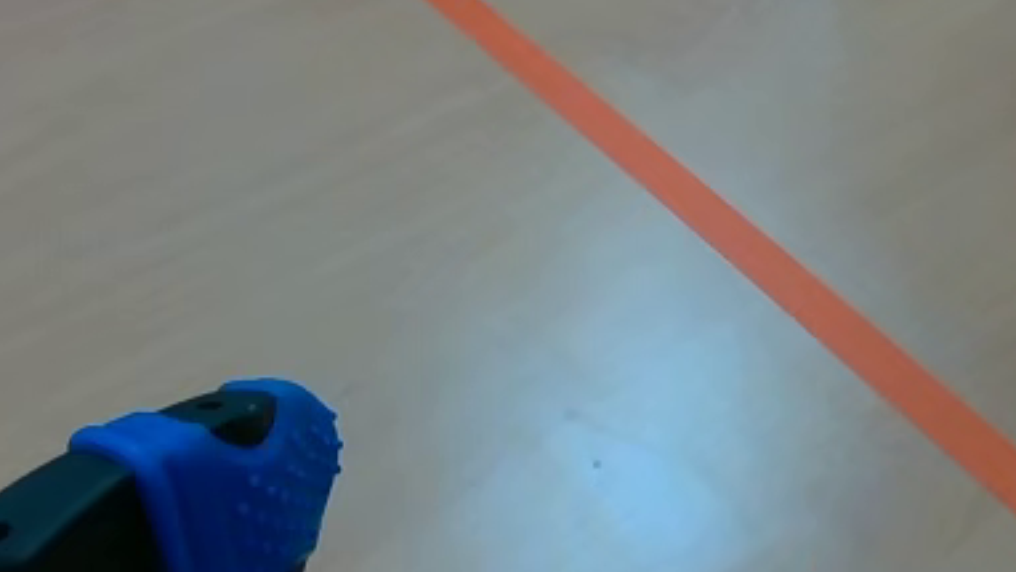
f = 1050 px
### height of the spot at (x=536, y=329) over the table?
0.0 centimeters

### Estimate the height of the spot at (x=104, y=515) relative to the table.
22.3 centimeters

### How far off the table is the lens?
29.7 centimeters

